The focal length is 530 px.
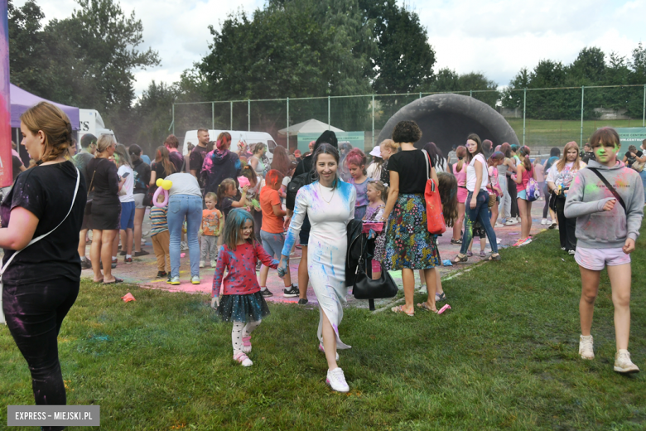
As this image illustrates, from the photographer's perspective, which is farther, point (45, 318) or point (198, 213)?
point (198, 213)

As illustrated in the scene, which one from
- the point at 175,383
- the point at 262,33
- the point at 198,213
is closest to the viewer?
the point at 175,383

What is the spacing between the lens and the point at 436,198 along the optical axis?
5.50 metres

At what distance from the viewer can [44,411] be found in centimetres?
296

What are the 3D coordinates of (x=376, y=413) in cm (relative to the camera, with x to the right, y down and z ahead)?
(36, 131, 355)

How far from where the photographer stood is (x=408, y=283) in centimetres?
564

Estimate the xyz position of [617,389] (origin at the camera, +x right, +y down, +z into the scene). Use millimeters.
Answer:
(2116, 1247, 3834)

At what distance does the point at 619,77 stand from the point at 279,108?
3083cm

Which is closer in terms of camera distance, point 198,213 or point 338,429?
point 338,429

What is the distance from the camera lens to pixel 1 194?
8539 millimetres

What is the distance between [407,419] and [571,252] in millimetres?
6236

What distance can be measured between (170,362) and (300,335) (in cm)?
124

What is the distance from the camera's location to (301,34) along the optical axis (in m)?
40.2

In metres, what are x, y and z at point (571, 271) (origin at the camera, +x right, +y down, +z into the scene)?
(3.55, 0.80, 7.60)

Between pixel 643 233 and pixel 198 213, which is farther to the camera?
pixel 643 233

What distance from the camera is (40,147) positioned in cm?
287

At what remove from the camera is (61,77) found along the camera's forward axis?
4097cm

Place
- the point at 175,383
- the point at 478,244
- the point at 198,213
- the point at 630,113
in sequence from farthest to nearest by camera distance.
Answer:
the point at 630,113 → the point at 478,244 → the point at 198,213 → the point at 175,383

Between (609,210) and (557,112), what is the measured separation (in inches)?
736

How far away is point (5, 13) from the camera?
373 centimetres

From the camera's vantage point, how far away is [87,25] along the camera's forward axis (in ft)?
168

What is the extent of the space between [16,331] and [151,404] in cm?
122

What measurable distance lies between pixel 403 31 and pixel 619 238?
56.5m
